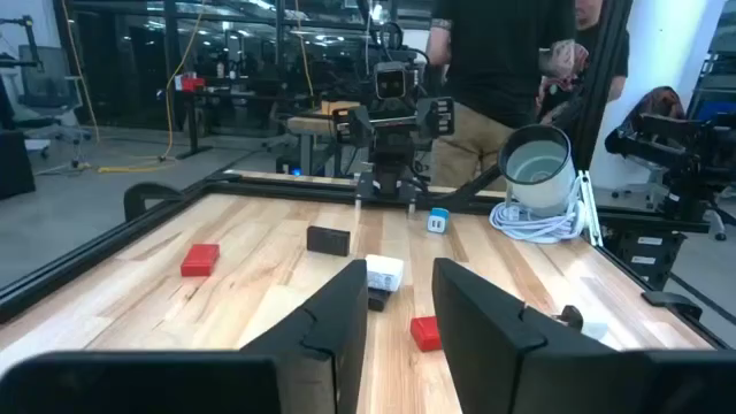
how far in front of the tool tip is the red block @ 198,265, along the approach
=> 31cm
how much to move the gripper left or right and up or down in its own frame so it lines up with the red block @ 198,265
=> Left: 23cm, down: 17cm
